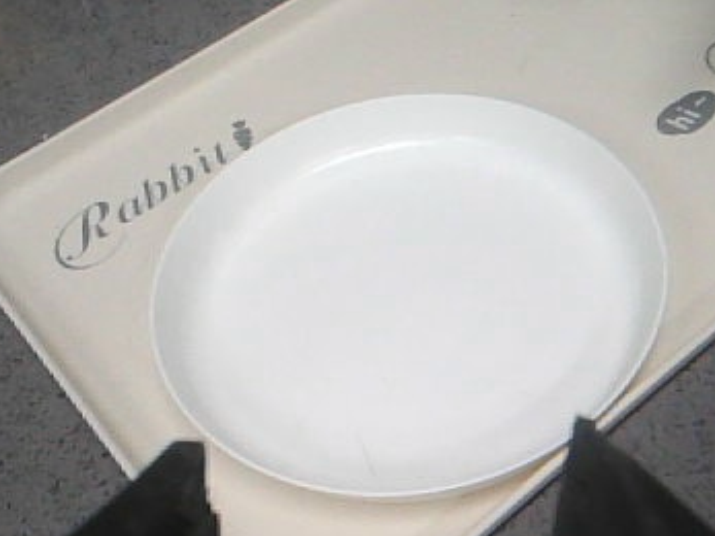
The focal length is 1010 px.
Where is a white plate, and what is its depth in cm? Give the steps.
Pixel: (417, 281)
Opposite edges: (153, 296), (664, 296)
Size in pixels = 664 − 153 = 511 px
Physical size ≈ 18.2 cm
Depth = focal length × physical size ÷ size in pixels = 1010 × 18.2 ÷ 511 = 36.0 cm
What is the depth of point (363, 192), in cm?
41.0
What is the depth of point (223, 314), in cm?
37.9
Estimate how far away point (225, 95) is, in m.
0.466
